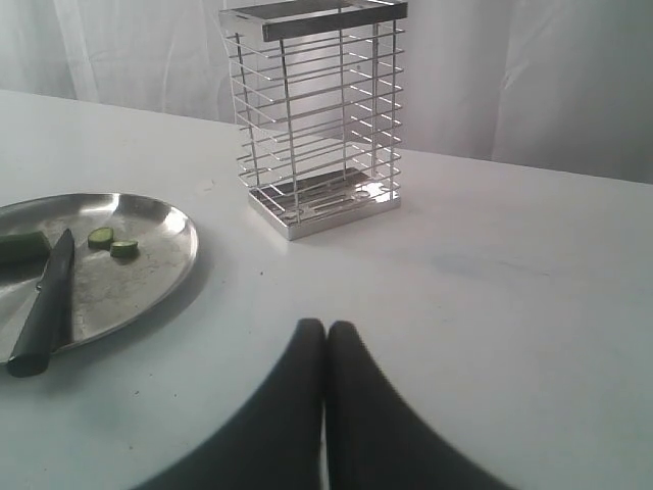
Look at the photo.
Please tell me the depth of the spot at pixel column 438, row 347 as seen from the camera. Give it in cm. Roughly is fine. 35 centimeters
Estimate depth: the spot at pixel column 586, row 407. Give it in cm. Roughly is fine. 30 centimeters
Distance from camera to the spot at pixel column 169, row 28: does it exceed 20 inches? yes
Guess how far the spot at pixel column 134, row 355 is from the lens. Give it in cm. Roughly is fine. 35 centimeters
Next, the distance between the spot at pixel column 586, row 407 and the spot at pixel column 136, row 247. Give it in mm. 378 millimeters
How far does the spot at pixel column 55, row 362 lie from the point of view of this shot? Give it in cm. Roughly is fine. 34 centimeters
